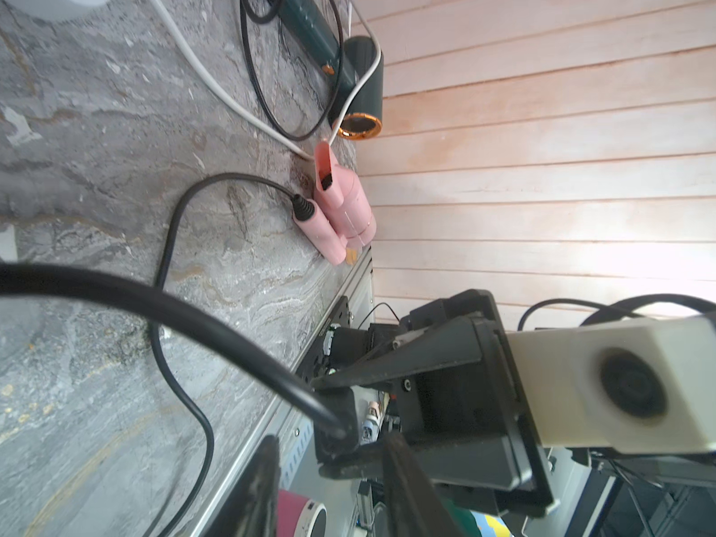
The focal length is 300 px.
farther from camera: the pink flat-nozzled blow dryer located at (340,209) or the spot at (589,458)?
Answer: the pink flat-nozzled blow dryer located at (340,209)
whats closer to the camera the spot at (168,176) or the spot at (337,136)
Answer: the spot at (168,176)
Depth of the spot at (66,486) from the viewer?
Answer: 13.6 cm
Can you tell how far the spot at (67,501) is from the camera?
Answer: 13.6 cm
I want to know how far the spot at (183,488) is from the camera.
Answer: 20.7 cm
Estimate depth: the spot at (183,215).
Answer: 20.0 cm
Not the pixel distance, the real one: how far is the spot at (168,176) from the pink flat-nozzled blow dryer located at (340,209)?
Answer: 22.0 cm
